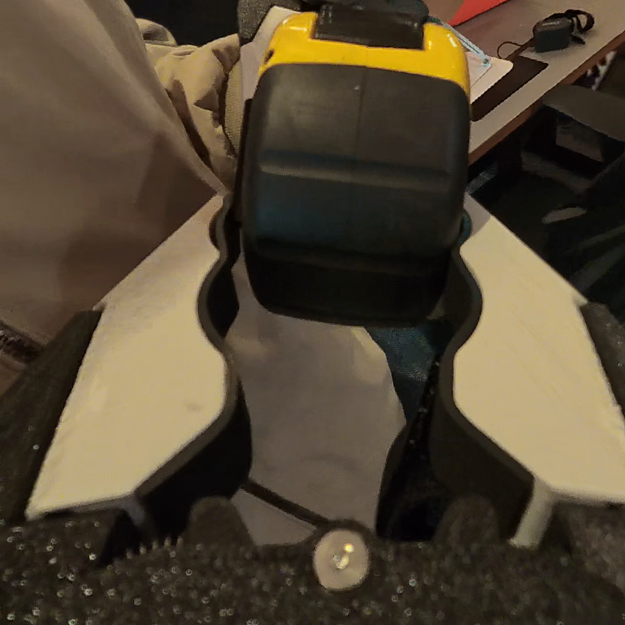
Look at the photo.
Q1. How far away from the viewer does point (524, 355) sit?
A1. 80 mm.

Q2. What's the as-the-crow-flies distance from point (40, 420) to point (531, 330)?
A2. 77 mm.

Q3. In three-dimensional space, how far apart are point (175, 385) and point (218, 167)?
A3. 274 mm.

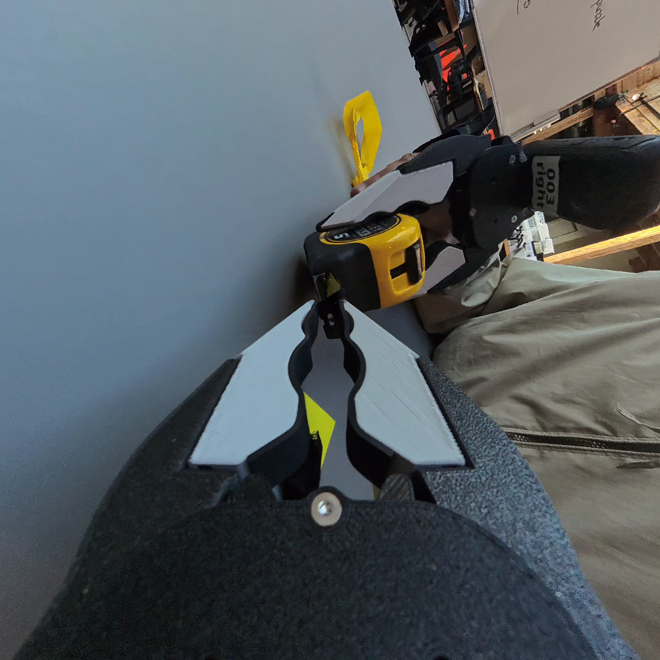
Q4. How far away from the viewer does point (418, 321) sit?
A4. 427 mm.

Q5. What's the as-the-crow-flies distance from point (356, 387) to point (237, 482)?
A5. 45 mm.

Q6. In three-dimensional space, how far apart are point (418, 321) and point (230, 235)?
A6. 322 mm.

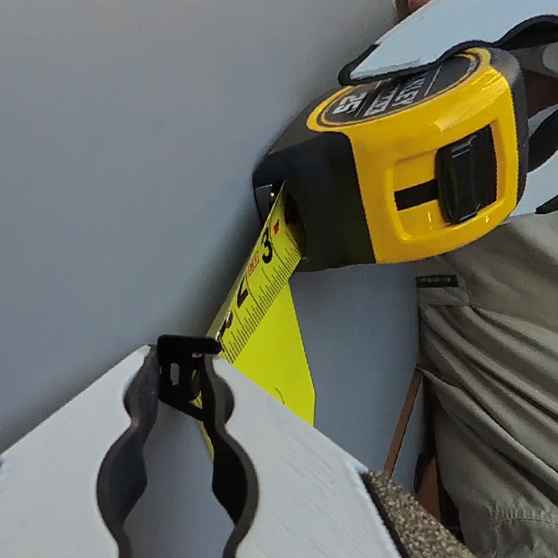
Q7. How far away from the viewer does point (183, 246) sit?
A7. 174 mm.

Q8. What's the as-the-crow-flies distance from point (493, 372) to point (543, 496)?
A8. 92 mm.

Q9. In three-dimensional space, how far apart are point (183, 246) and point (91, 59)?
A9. 54 mm.

